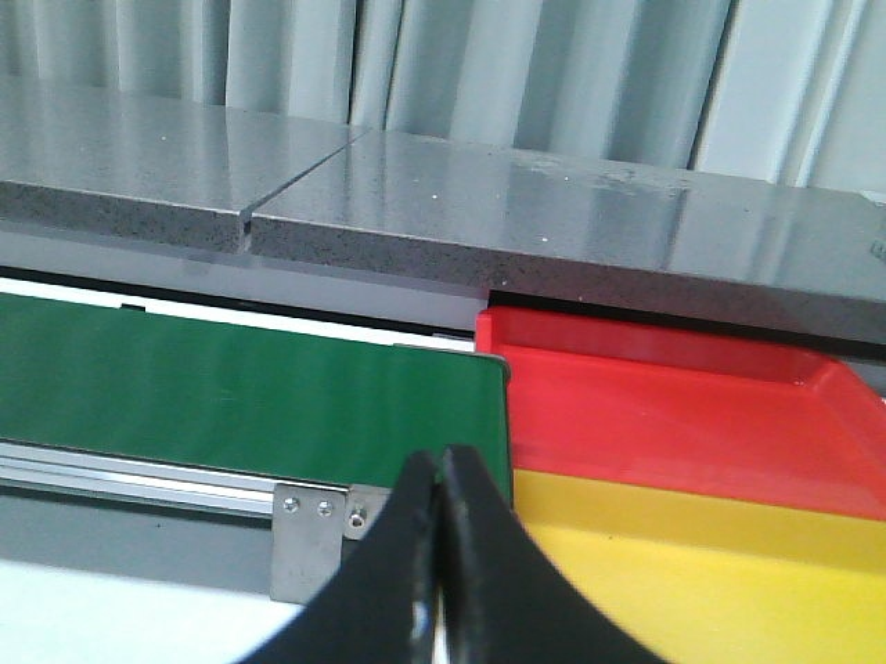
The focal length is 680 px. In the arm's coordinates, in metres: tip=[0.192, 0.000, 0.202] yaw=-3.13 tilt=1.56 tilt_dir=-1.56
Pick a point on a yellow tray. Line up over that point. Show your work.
Yellow tray: pixel (705, 555)
Where the gripper would land: below the image
Error right in the image: about 0.164 m
Error up in the image: about 0.223 m
Image right, in the arm's axes = (cos(yaw), sin(yaw)) = (cos(-3.13), sin(-3.13)) = (-1.000, -0.012)
Image up, in the arm's axes = (-sin(yaw), cos(yaw)) = (0.012, -1.000)
Move = error right * image right + error up * image up = 0.164 * (-1.000, -0.012) + 0.223 * (0.012, -1.000) = (-0.161, -0.225) m
New position = tip + move = (0.192, 0.000) + (-0.161, -0.225) = (0.031, -0.225) m
Distance to move = sqrt((-0.161)^2 + (-0.225)^2) = 0.277 m
Lined up before moving (within 0.02 m)? 0.277 >= 0.02, so no
